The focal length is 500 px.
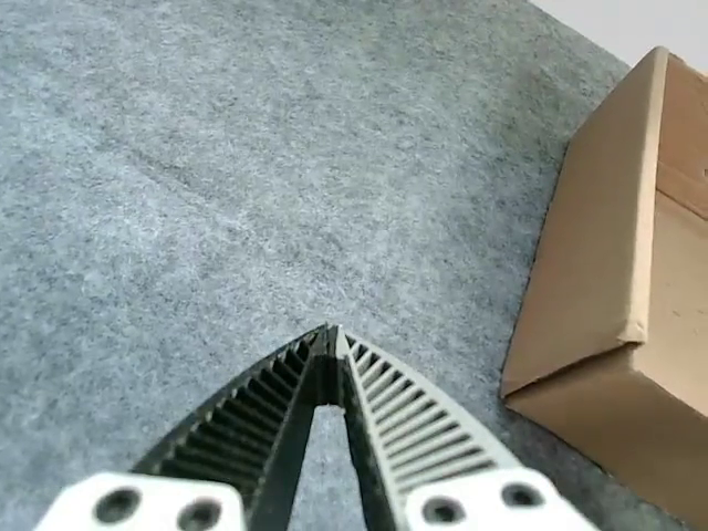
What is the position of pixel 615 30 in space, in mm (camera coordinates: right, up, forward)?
(189, 170, 360)

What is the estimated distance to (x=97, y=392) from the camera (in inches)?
5.62

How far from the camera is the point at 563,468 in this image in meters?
0.181

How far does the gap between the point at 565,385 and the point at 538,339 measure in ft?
0.083

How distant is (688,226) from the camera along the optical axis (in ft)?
0.907

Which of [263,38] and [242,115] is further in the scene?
[263,38]

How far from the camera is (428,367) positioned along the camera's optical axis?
0.182 metres

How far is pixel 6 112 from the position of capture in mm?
175

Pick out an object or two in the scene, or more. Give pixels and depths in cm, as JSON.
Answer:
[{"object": "box", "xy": [603, 254], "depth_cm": 16.9}]

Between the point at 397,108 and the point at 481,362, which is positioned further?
the point at 397,108

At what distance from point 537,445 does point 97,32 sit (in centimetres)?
23.7

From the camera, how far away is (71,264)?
0.157m

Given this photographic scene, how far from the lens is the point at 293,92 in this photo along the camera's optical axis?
0.746 ft

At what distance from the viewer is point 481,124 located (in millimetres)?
262

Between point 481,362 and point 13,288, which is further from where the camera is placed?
point 481,362

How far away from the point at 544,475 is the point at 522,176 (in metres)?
0.142

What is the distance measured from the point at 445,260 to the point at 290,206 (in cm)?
6.8

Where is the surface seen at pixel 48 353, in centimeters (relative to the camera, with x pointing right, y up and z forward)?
(-8.7, -2.5, 14.3)
